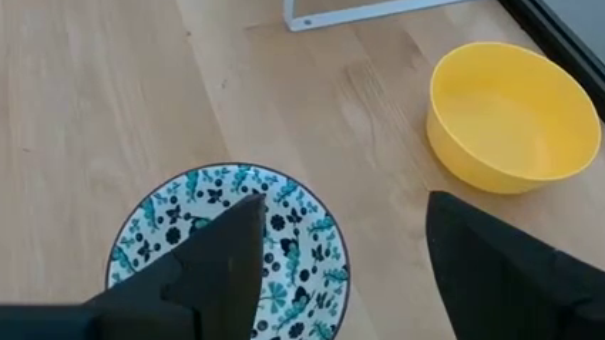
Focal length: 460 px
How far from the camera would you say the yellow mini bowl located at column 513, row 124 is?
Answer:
363 mm
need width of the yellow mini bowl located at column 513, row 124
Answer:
119 mm
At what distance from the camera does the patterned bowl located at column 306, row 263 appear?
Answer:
265 mm
